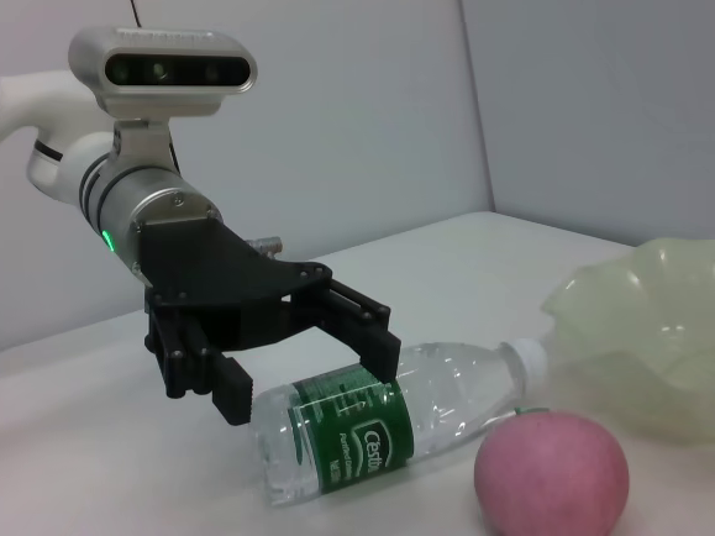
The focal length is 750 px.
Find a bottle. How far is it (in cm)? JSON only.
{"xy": [335, 430], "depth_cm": 39.6}
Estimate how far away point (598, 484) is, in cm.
31.7
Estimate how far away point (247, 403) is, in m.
0.274
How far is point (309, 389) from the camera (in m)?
0.411
